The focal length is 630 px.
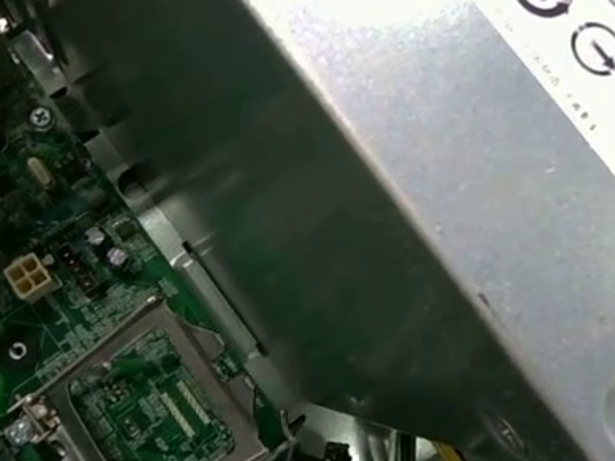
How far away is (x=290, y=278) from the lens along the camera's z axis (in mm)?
110

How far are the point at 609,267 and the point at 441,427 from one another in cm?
3.8

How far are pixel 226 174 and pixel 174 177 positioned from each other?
0.046m

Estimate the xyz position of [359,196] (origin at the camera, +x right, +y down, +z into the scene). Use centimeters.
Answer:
(0.5, -0.3, 6.2)

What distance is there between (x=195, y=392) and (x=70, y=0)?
0.114m

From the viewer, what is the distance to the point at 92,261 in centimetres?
18.7

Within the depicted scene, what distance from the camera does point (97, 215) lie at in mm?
190

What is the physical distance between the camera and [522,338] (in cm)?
5.5

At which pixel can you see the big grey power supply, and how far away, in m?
[490,87], 0.060 m

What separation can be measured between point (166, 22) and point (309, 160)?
3.0cm

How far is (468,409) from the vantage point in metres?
0.073

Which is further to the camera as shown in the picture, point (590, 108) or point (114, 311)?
point (114, 311)

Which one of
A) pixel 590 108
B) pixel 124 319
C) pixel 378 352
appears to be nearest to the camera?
pixel 590 108

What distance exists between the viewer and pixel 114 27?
0.347 ft

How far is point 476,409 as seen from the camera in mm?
71

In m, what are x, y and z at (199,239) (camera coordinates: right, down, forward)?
(-0.030, 0.002, 0.172)

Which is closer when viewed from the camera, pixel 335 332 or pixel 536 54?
pixel 536 54

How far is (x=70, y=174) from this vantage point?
7.53 inches
